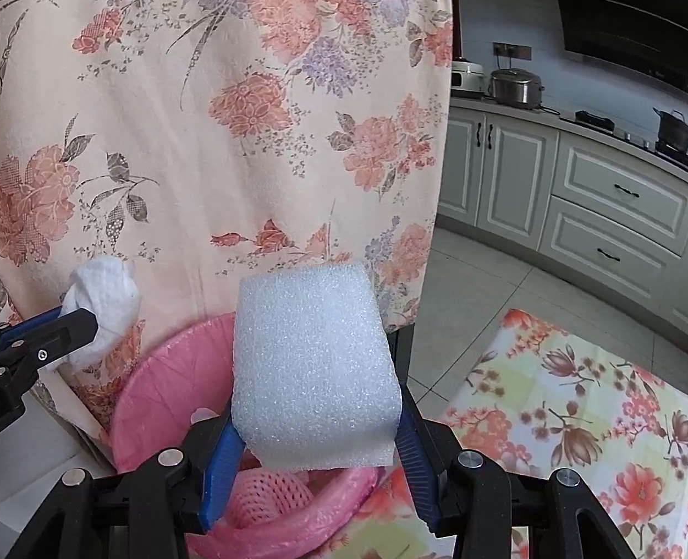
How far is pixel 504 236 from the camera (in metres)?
1.682

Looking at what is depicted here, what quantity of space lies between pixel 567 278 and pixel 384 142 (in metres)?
1.501

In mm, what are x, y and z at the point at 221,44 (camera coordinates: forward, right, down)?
(256, -111, -232)

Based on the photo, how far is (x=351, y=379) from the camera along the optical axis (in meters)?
0.097

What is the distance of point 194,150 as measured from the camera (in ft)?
0.966

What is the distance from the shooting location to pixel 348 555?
0.681ft

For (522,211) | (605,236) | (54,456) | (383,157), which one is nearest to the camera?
(54,456)

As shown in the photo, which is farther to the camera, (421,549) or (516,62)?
(516,62)

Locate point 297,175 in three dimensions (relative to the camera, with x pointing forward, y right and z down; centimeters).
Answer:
(36.9, -5.0, -11.8)

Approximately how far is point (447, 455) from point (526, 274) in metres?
1.756

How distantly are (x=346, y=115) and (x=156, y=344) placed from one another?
0.362m

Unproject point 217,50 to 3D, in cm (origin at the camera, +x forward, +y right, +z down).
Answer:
(25.9, -11.6, -22.6)

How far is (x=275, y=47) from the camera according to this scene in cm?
28.2

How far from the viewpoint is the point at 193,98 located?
0.889ft

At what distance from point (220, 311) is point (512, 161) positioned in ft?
5.176

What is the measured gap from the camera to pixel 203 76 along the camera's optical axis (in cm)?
26.6

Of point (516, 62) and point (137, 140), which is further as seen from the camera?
point (516, 62)

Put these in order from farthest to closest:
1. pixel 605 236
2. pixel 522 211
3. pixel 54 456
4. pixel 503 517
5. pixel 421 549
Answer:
pixel 522 211, pixel 605 236, pixel 54 456, pixel 421 549, pixel 503 517

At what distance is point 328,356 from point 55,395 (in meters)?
0.291

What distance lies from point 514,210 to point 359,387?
69.30 inches

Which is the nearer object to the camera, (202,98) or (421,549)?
(421,549)

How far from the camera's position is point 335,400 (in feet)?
0.307

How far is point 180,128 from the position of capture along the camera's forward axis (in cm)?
27.5
